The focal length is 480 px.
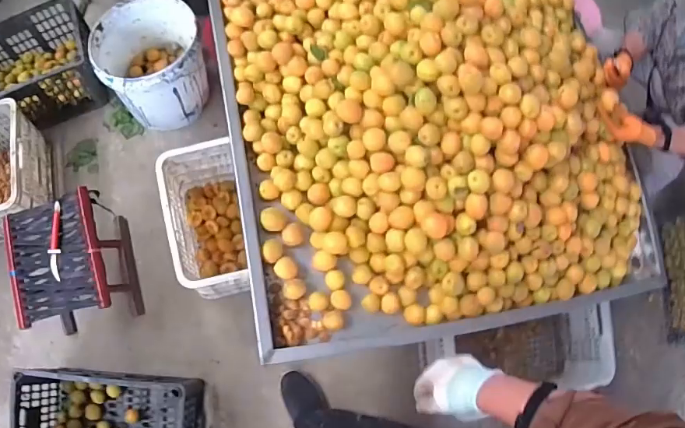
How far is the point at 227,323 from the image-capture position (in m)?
1.269

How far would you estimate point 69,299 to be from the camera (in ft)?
3.191

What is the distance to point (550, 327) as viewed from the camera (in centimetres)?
133.4

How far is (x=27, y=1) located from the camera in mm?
1182

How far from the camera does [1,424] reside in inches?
40.03

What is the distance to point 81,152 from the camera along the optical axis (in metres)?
1.329

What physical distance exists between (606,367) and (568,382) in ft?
0.581

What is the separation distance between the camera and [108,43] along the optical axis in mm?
1181

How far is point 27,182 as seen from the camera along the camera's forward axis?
111.6 centimetres

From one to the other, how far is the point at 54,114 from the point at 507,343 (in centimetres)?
155.5

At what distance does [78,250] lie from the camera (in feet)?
3.304

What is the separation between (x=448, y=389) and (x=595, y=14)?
1.826 meters

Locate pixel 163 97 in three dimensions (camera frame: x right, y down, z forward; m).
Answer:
(-0.461, -0.320, 1.183)

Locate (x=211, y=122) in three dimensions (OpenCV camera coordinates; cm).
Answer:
(-40.6, -29.6, 146.2)

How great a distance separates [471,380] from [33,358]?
1.188 m

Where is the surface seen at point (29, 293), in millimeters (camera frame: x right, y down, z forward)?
(-738, 182, 950)

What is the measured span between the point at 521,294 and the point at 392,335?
29.0 centimetres
